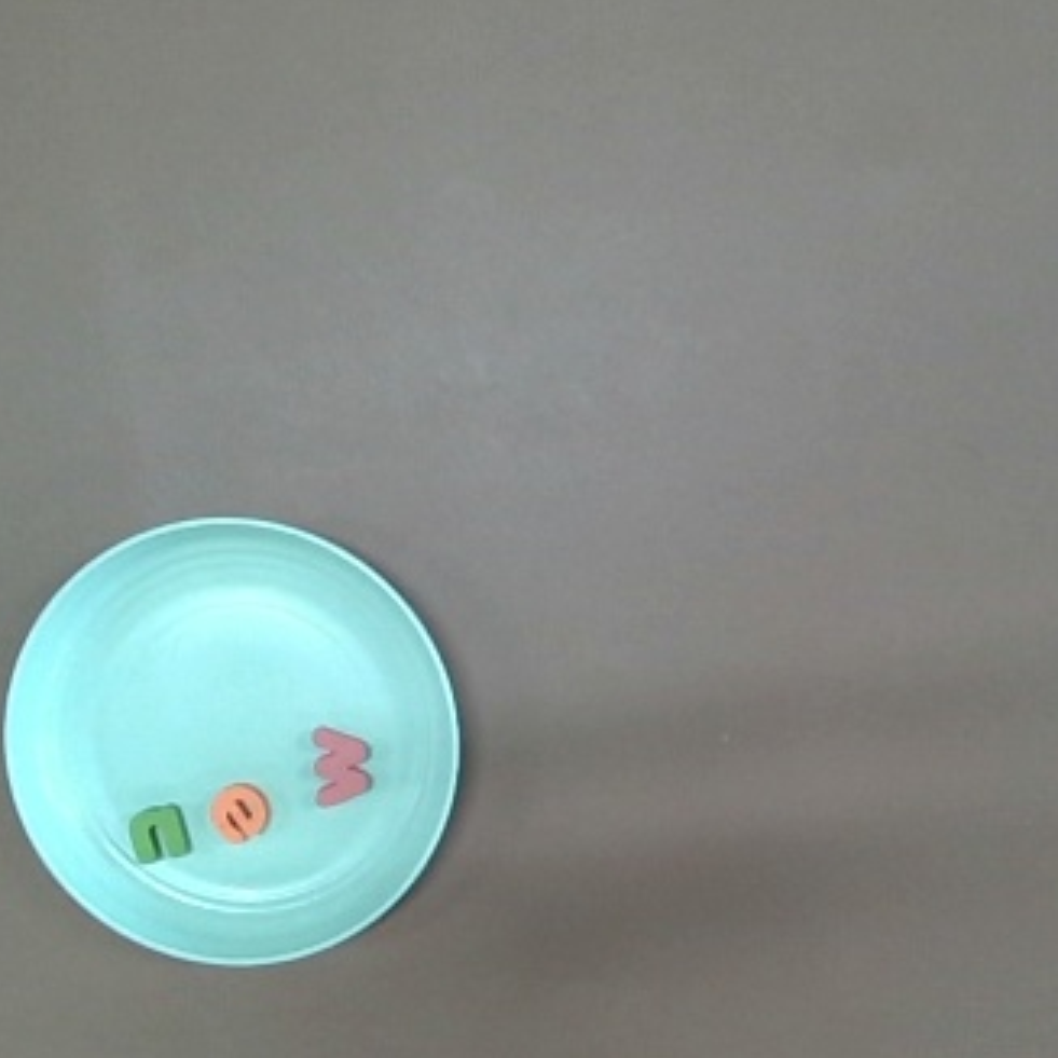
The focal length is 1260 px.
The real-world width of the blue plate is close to 200 millimetres.
